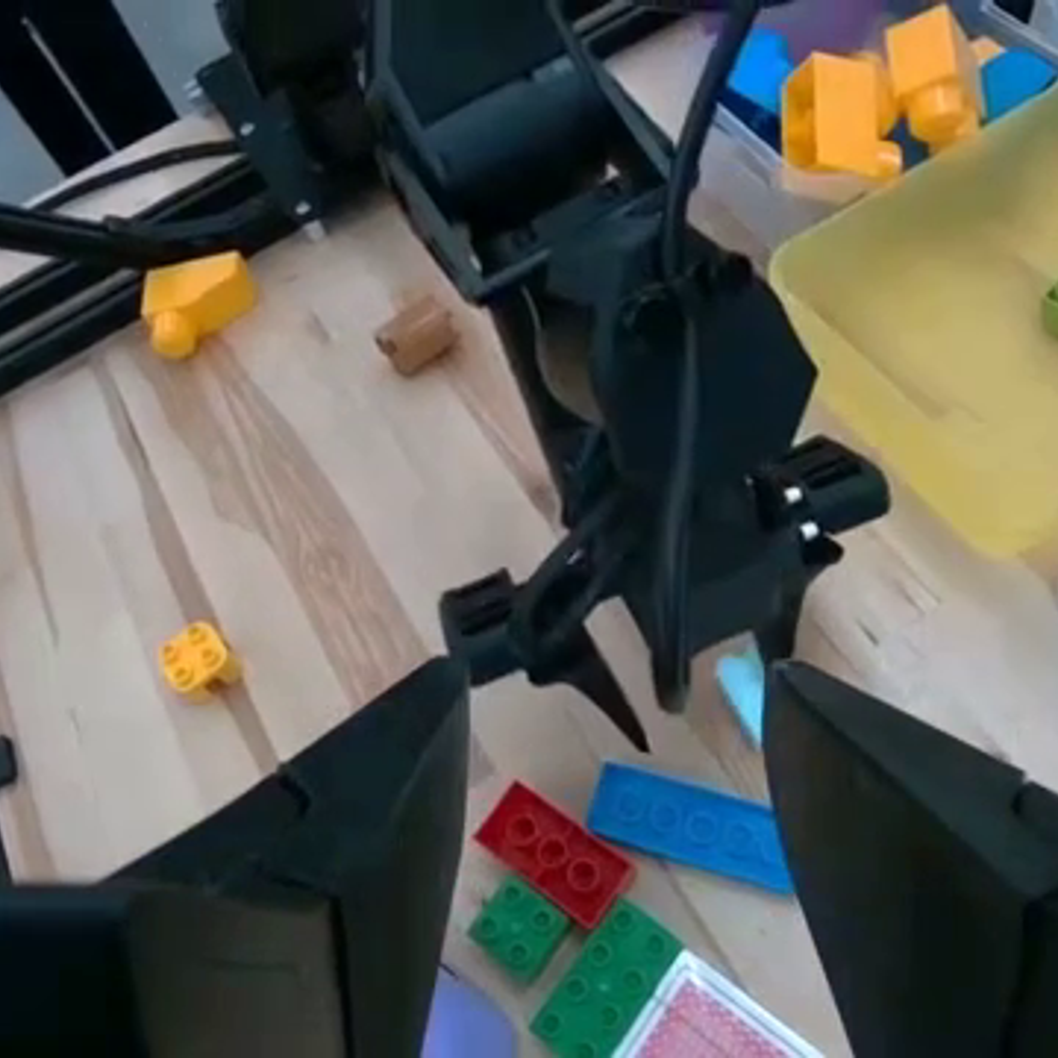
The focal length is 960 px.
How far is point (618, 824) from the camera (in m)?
0.415
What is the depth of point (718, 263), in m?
0.254
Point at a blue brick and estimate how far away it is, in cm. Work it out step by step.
Pixel: (700, 827)
Edge pixels: (687, 862), (708, 788)
Size in pixels = sqrt((708 - 687)**2 + (862 - 788)**2) = 77 px
Actual size ~ 3.2 cm
Distance from the camera = focal length * actual size / size in pixels = 960 * 3.2 / 77 = 39.9 cm
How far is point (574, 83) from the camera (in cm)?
29.5
